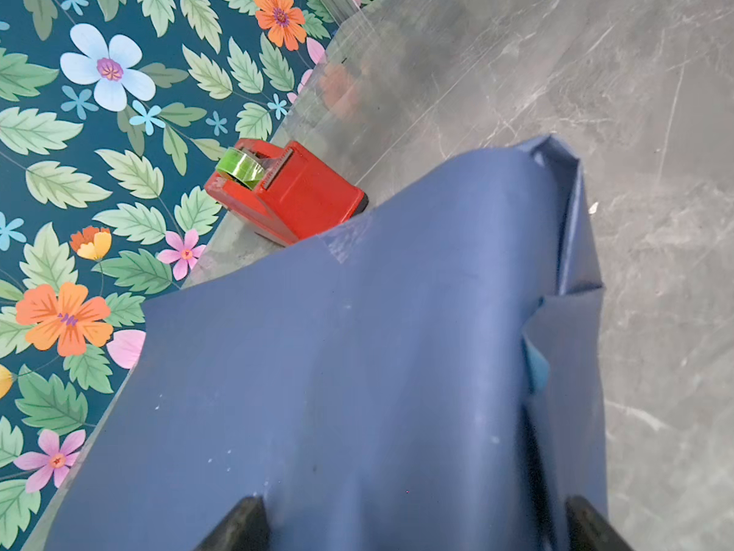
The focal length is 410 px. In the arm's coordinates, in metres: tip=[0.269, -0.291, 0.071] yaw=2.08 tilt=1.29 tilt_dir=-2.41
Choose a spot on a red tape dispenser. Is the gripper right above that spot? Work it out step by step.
Red tape dispenser: at (275, 186)
Spot straight below the gripper: (412, 523)
Error right in the picture ≈ -0.103 m
Error up in the picture ≈ 0.205 m
Picture right, in the arm's axes = (cos(yaw), sin(yaw)) = (cos(2.08), sin(2.08)) = (-0.487, 0.873)
Picture up, in the arm's axes = (-sin(yaw), cos(yaw)) = (-0.873, -0.487)
Move = error right × picture right + error up × picture up = -0.103 × (-0.487, 0.873) + 0.205 × (-0.873, -0.487) = (-0.129, -0.190) m
Goal = tip + move = (0.269, -0.291) + (-0.129, -0.190) = (0.140, -0.481) m
Distance to move = √((-0.129)² + (-0.190)²) = 0.230 m
Lined up (within 0.02 m)? 0.230 ≥ 0.02, so no
